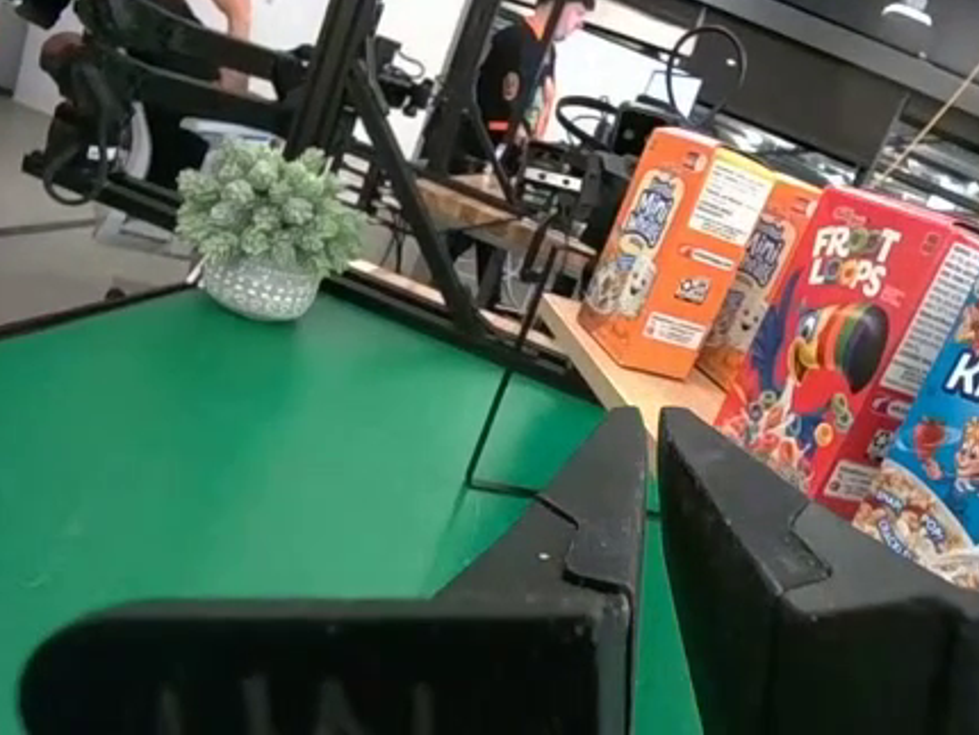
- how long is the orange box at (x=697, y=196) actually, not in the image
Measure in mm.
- Best guess, 119 mm.
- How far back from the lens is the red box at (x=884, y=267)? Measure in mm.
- Close to 267 mm.
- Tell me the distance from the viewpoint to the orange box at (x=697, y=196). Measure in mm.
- 365 mm.
